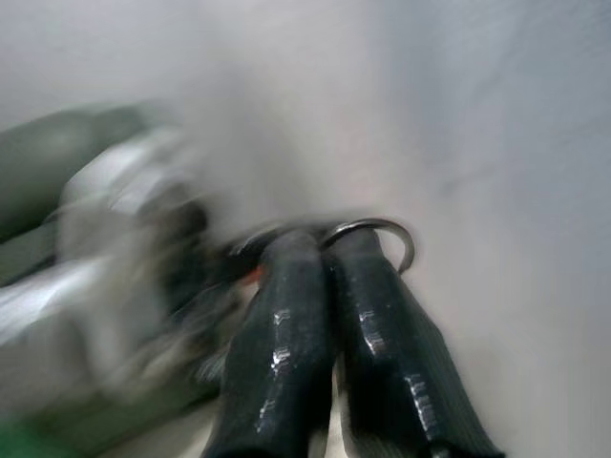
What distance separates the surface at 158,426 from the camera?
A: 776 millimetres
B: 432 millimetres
A

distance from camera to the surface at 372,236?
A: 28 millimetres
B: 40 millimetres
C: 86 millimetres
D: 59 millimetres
C

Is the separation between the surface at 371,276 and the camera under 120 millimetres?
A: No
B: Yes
B

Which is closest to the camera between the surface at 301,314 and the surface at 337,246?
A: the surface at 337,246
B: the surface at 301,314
B

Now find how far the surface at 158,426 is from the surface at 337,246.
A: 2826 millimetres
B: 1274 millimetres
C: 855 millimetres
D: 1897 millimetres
C

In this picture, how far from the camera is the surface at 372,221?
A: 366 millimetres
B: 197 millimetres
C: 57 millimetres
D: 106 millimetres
D

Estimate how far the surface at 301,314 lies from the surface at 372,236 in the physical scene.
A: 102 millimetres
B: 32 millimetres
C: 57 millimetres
B

